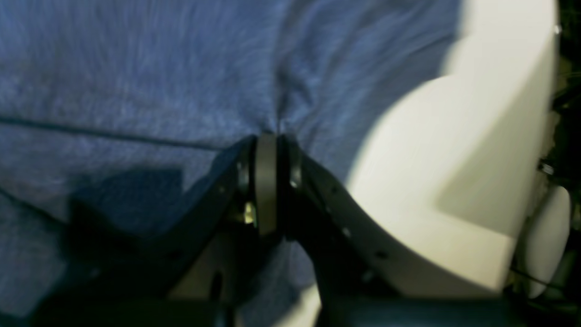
[INFO] the spot at pixel (546, 73) depth value: 0.30 m
[INFO] the spot at pixel (185, 185) depth value: 0.11 m
[INFO] the spot at pixel (447, 181) depth value: 0.23 m
[INFO] the spot at pixel (156, 75) depth value: 0.10 m
[INFO] the spot at pixel (175, 193) depth value: 0.11 m
[INFO] the spot at pixel (215, 192) depth value: 0.08 m
[INFO] the spot at pixel (468, 39) depth estimate: 0.21 m
[INFO] real distance the spot at pixel (546, 73) to the spot at pixel (447, 181): 0.22 m
